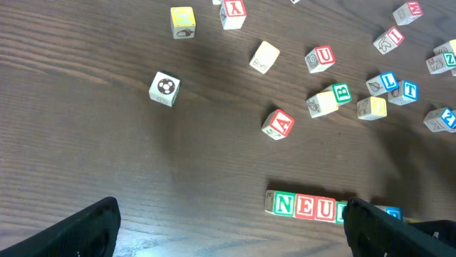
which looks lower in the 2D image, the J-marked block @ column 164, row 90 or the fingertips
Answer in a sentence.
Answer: The fingertips are lower in the 2D image.
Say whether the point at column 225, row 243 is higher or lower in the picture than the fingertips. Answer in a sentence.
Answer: The point at column 225, row 243 is lower in the picture.
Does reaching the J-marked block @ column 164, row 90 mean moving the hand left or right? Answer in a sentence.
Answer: The answer is left.
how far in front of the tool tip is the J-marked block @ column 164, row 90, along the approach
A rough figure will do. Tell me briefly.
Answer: About 209 millimeters.
